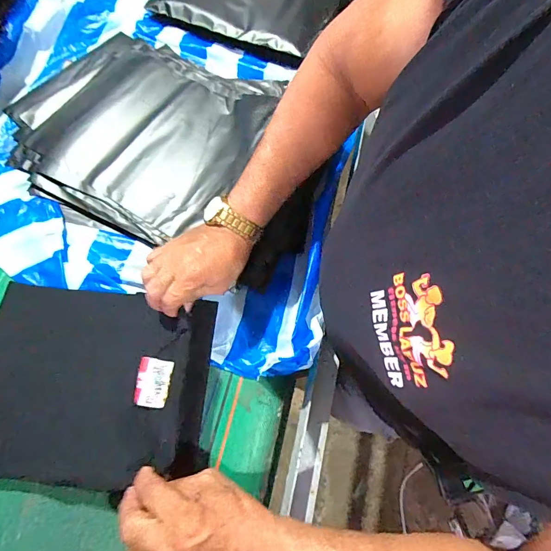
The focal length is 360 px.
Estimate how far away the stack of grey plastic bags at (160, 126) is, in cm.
58.3
